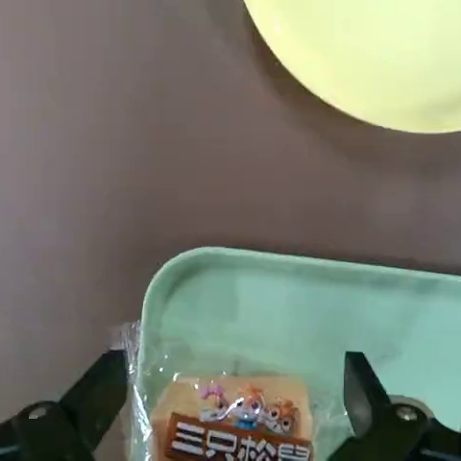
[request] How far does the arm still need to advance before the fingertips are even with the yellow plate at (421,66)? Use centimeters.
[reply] 4.3 centimeters
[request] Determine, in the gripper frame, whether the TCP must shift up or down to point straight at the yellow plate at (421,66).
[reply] Up
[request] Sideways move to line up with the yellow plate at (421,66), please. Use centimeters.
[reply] Right: 8.8 centimeters
